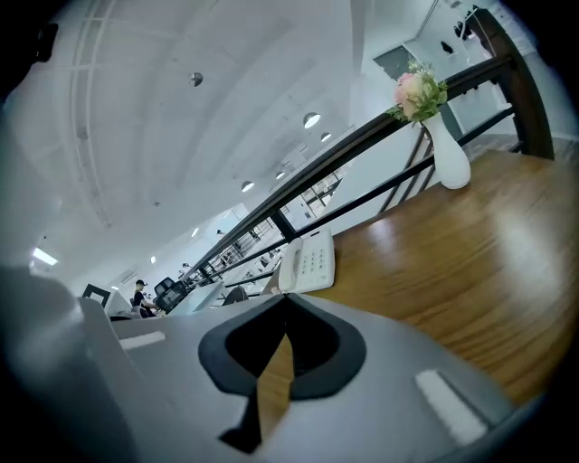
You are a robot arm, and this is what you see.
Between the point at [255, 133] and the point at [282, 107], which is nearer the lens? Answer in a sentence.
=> The closer one is the point at [282, 107].
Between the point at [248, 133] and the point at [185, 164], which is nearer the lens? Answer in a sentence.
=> The closer one is the point at [185, 164].
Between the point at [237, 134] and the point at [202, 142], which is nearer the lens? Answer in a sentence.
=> The closer one is the point at [202, 142].
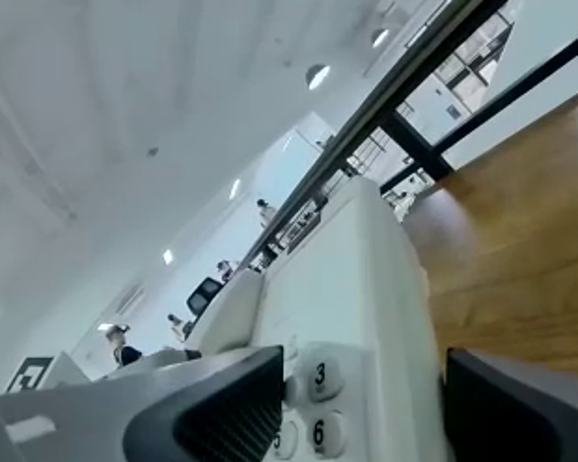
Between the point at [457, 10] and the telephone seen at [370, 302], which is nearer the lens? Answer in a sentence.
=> The closer one is the telephone seen at [370, 302].
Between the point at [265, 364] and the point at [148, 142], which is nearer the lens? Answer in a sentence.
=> The closer one is the point at [265, 364].
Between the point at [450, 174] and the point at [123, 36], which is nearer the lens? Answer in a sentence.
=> The closer one is the point at [450, 174].
